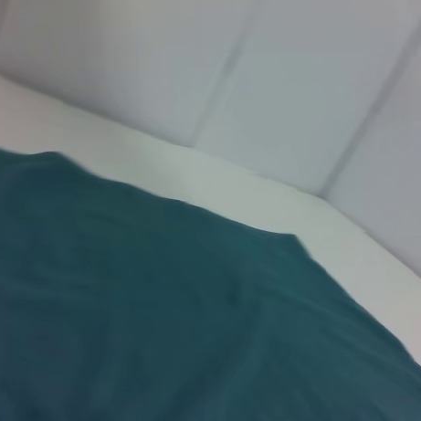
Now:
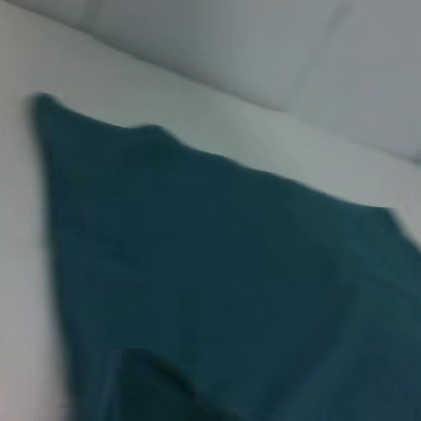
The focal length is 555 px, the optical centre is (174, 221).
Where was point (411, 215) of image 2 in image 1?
[313, 241]
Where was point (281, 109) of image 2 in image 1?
[189, 145]
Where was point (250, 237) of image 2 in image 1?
[157, 258]
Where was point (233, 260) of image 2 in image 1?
[139, 279]
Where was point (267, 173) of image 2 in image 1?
[174, 200]
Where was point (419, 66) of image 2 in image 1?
[313, 105]
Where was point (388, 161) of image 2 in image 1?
[291, 194]
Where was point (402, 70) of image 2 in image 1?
[298, 109]
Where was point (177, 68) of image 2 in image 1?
[85, 105]
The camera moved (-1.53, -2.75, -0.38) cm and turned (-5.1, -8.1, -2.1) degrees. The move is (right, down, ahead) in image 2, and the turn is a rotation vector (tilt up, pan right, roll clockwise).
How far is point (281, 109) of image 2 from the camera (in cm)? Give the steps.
In image 1: (189, 145)
Lens distortion: small
Corrected for the turn = (189, 145) rotated by (5.1, 8.1, 2.1) degrees = (273, 94)
Parallax in y = 94 - 109 = -15 px
Pixels from centre = 94 - 221 = -127 px
Depth = (focal length × move down - pixels from centre × move ahead) / parallax = (555 × (-2.75) - (-127) × (-0.38)) / (-15) = (-1526.25 - 48.26) / (-15) = -1574.51 / (-15) = 105.0 cm
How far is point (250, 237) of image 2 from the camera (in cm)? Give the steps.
In image 1: (157, 258)
Lens distortion: small
Corrected for the turn = (157, 258) rotated by (5.1, 8.1, 2.1) degrees = (235, 209)
Parallax in y = 209 - 237 = -28 px
Pixels from centre = 209 - 221 = -12 px
Depth = (focal length × move down - pixels from centre × move ahead) / parallax = (555 × (-2.75) - (-12) × (-0.38)) / (-28) = (-1526.25 - 4.56) / (-28) = -1530.81 / (-28) = 54.7 cm
